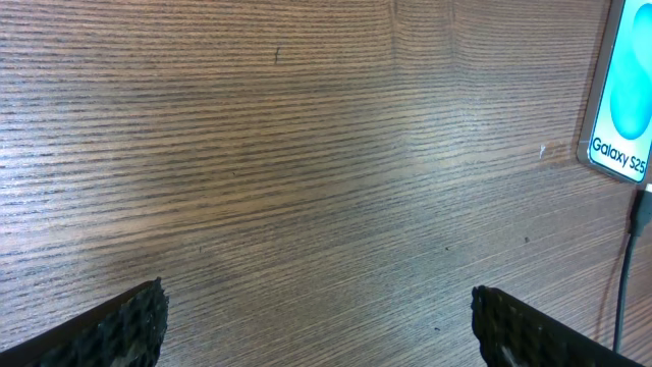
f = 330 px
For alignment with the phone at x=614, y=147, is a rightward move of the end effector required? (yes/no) yes
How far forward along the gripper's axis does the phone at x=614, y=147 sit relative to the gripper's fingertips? 140 millimetres
